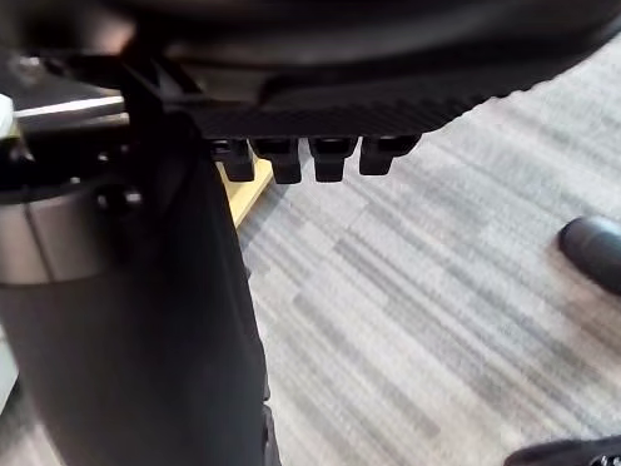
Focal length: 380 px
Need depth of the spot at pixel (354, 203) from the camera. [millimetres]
~638 millimeters
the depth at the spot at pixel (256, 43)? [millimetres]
~46 millimeters
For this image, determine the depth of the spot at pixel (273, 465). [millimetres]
~78 millimeters
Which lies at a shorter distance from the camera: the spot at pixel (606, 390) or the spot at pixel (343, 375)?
the spot at pixel (606, 390)
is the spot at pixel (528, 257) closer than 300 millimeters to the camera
no
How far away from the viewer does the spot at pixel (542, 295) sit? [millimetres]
~525 millimeters
